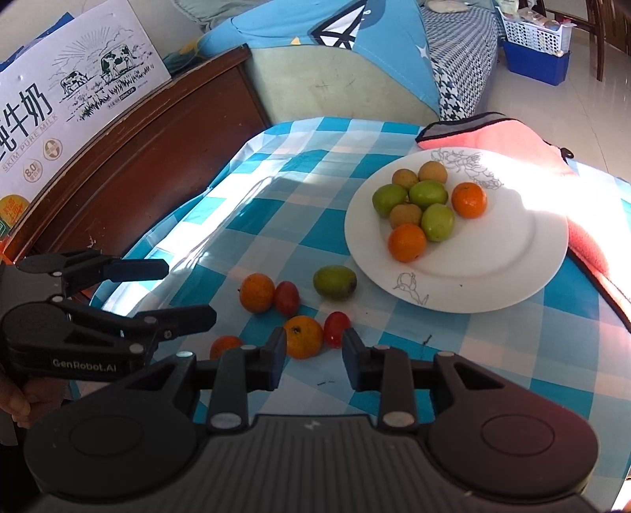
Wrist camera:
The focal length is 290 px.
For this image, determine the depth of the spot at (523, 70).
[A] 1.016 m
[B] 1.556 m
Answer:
A
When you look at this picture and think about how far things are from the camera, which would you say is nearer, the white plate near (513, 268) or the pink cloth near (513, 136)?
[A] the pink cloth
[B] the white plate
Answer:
B
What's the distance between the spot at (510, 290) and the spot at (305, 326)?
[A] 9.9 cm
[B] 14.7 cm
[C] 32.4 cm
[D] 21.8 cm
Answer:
B
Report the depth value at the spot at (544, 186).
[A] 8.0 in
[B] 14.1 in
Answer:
A
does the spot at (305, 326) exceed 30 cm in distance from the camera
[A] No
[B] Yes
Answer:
A
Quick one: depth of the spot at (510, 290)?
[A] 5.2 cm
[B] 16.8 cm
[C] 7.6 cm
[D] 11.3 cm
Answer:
B
